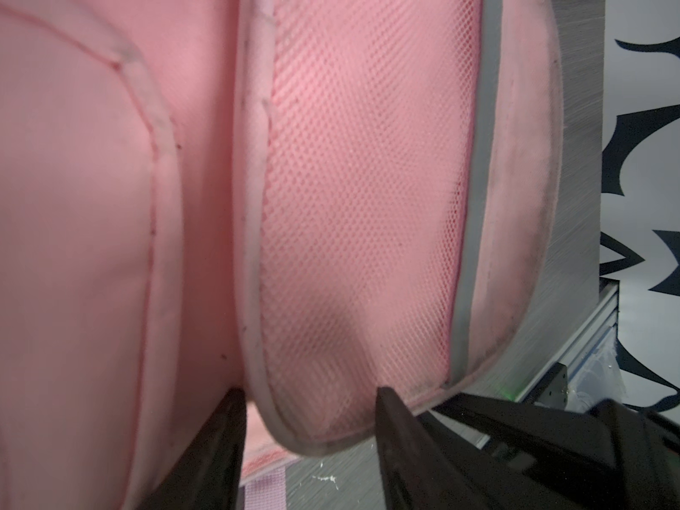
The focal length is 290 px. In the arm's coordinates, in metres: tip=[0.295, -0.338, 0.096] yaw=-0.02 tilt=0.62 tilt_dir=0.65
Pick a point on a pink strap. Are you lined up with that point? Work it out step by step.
Pink strap: pixel (264, 494)
Going straight down, the gripper lands at: (302, 410)
Gap right in the image ≈ 0.019 m (measured parallel to the ground, though from here the point appears left of the landing spot)
Gap up in the image ≈ -0.111 m
Image right, in the arm's axes = (cos(yaw), sin(yaw)) = (cos(-0.02), sin(-0.02)) = (1.000, -0.020)
Image up, in the arm's axes = (-sin(yaw), cos(yaw)) = (0.020, 1.000)
Move = gap right × image right + gap up × image up = 0.019 × (1.000, -0.020) + (-0.111) × (0.020, 1.000) = (0.017, -0.111) m
Target = tip + move = (0.295, -0.338) + (0.017, -0.111) = (0.312, -0.449) m
Distance to move = √(0.017² + (-0.111)²) = 0.112 m
Lined up (within 0.02 m)? 0.112 ≥ 0.02, so no
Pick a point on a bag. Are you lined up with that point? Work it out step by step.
Bag: pixel (341, 261)
Going straight down, the gripper lands at: (302, 410)
Gap right in the image ≈ 0.011 m
Gap up in the image ≈ 0.046 m
Image right, in the arm's axes = (cos(yaw), sin(yaw)) = (cos(-0.02), sin(-0.02)) = (1.000, -0.020)
Image up, in the arm's axes = (-sin(yaw), cos(yaw)) = (0.020, 1.000)
Move = gap right × image right + gap up × image up = 0.011 × (1.000, -0.020) + 0.046 × (0.020, 1.000) = (0.012, 0.046) m
Target = tip + move = (0.295, -0.338) + (0.012, 0.046) = (0.307, -0.292) m
Distance to move = √(0.012² + 0.046²) = 0.048 m
Lined up (within 0.02 m)? 0.048 ≥ 0.02, so no
